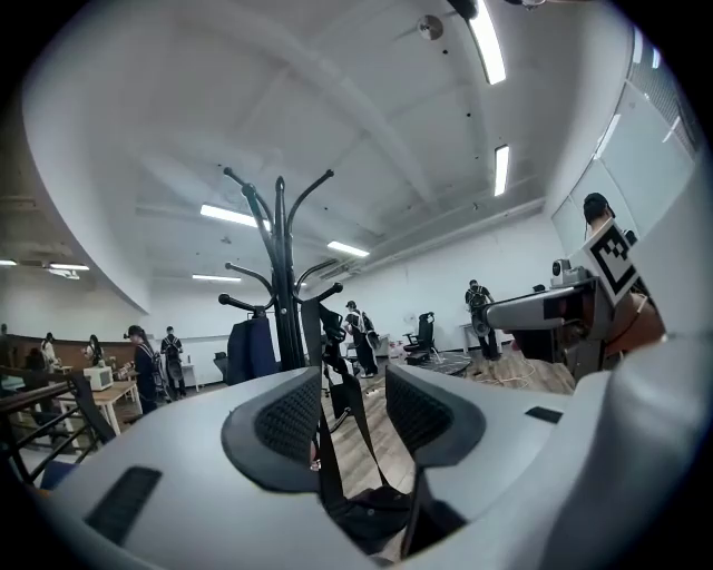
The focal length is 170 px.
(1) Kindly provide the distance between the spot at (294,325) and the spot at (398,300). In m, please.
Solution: around 4.46 meters
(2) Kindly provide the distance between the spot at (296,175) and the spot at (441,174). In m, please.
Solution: around 2.78 meters
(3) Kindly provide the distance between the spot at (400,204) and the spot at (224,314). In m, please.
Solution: around 5.47 meters
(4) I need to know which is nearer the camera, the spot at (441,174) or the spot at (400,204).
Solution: the spot at (441,174)
